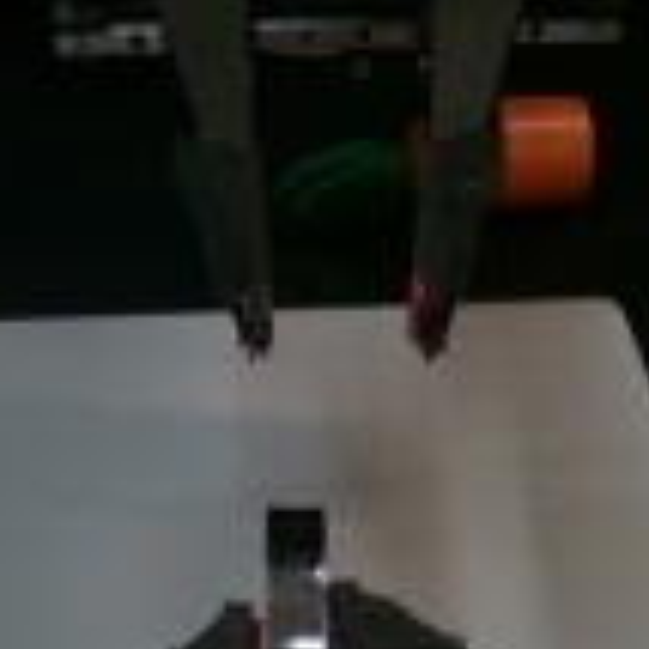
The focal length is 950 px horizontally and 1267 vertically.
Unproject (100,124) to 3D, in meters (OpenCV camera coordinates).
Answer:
(-0.112, -0.073, 0.478)

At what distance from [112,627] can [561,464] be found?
5.84 inches

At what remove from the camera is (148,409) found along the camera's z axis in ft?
1.06

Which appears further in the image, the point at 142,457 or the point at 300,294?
the point at 300,294

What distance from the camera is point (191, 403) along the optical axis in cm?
32.7

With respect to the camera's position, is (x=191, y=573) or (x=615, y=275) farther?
(x=615, y=275)

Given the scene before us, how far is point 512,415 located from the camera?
12.83 inches

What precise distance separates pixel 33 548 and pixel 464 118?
15.7 centimetres

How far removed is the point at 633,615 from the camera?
10.49 inches

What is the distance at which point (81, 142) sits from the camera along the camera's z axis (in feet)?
1.53

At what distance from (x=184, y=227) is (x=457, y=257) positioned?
203 millimetres

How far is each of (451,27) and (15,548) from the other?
0.551 feet

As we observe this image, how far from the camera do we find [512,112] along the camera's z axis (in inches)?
15.79

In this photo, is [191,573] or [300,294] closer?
[191,573]

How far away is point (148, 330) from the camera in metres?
0.35

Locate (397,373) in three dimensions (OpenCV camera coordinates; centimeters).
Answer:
(2.5, 1.4, 34.0)

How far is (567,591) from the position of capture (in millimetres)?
272

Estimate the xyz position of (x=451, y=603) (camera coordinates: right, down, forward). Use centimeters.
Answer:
(3.6, 6.0, 26.9)

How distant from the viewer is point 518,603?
26.9 cm

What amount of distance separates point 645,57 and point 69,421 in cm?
35.5

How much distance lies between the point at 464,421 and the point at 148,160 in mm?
200
